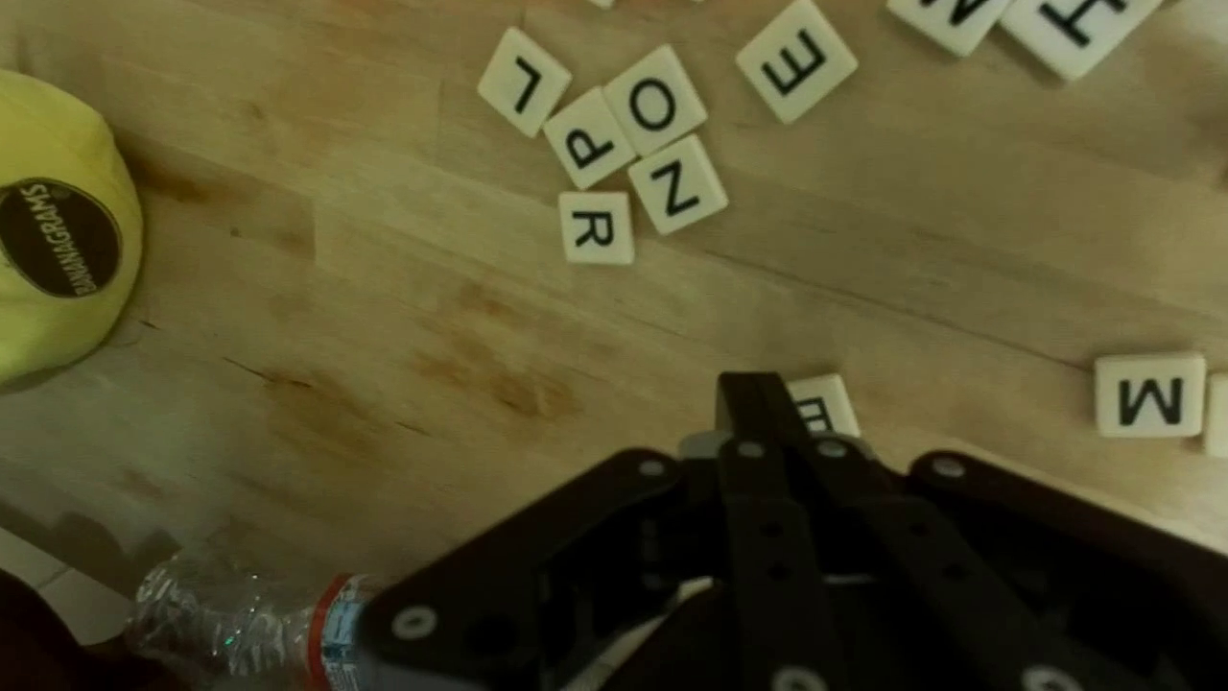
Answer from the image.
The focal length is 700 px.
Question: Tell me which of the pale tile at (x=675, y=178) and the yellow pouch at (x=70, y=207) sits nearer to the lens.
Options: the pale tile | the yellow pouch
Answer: the pale tile

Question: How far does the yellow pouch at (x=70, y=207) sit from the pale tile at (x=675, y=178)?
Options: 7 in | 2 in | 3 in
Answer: 7 in

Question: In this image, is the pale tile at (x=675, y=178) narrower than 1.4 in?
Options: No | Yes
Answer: Yes

